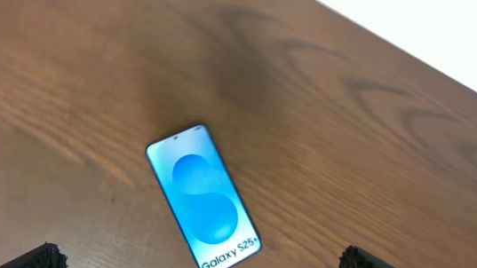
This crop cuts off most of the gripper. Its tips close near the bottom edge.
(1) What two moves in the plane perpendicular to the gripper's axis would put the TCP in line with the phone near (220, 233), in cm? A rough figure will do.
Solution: It's 2 cm to the right and 14 cm down in the gripper's frame.
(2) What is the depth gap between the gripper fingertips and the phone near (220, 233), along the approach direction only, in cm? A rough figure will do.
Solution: Looks like 18 cm.
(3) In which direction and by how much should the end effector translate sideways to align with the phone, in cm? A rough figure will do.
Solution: About 2 cm to the right, I think.
